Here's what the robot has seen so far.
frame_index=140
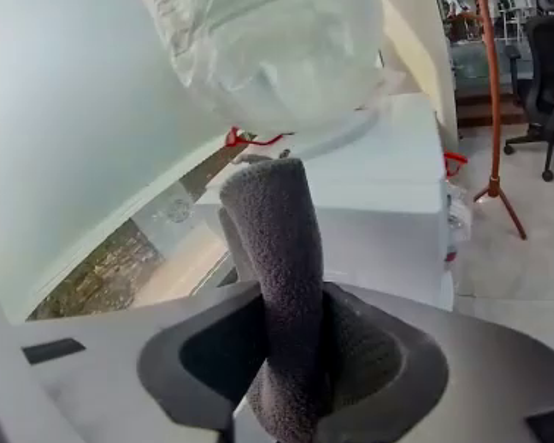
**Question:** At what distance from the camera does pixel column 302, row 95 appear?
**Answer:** Estimated at 17.4 cm.

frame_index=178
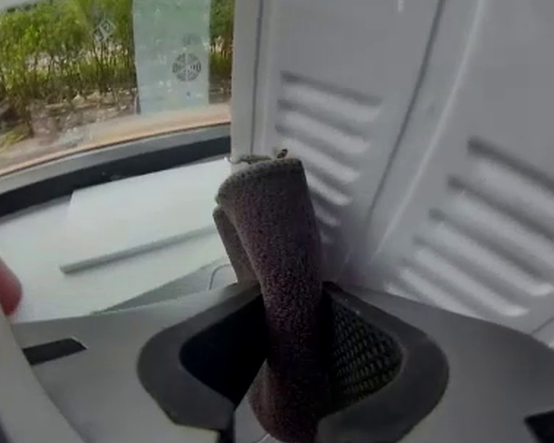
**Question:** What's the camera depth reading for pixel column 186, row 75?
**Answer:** 49.0 cm, roughly.

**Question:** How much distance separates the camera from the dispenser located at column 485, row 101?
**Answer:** Maybe 4.1 cm.

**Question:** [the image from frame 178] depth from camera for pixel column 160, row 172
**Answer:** Maybe 47.8 cm.

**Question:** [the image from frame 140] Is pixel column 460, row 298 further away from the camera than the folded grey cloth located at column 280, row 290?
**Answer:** yes

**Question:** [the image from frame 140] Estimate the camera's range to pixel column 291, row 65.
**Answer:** Roughly 15.2 cm.

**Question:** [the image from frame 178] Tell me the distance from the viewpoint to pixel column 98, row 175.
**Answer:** Close to 40.9 cm.

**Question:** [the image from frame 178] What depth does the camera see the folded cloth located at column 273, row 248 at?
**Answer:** 9.8 cm.

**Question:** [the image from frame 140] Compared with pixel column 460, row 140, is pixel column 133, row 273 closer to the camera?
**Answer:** yes

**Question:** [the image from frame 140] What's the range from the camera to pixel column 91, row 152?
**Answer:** Pixel column 91, row 152 sits about 47.7 cm away.

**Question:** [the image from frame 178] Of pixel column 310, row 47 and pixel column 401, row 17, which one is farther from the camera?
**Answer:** pixel column 310, row 47

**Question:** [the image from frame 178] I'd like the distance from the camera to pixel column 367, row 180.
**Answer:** Estimated at 8.6 cm.

